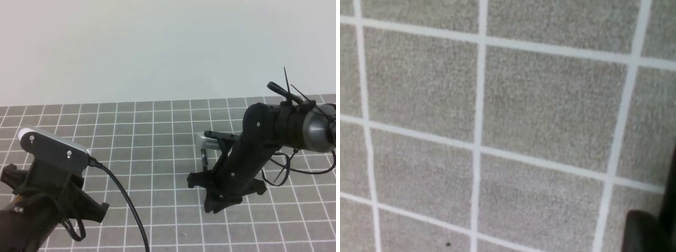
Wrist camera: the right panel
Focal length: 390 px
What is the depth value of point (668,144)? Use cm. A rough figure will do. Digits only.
11

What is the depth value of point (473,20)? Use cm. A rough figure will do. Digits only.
12

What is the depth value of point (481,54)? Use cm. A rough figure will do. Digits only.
12

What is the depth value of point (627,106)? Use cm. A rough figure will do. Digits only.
11

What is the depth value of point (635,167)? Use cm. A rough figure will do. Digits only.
11

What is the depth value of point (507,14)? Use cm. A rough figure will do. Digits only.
11

